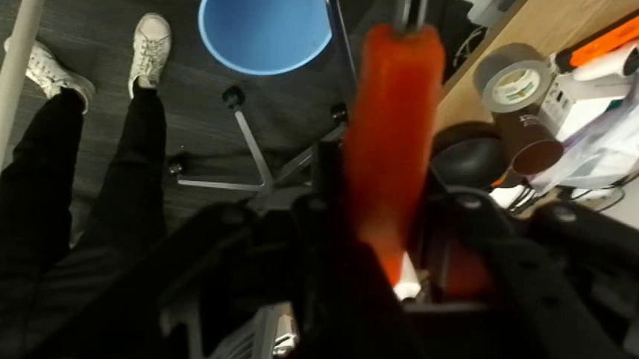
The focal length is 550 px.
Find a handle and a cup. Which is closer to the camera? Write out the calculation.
Handle: at (394, 126), depth ≈ 12.5 cm
Cup: at (265, 12), depth ≈ 40.9 cm
Comparison: 12.5 < 40.9
Closer: handle
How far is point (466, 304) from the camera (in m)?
0.097
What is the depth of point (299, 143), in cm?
203.3
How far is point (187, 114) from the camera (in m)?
1.869
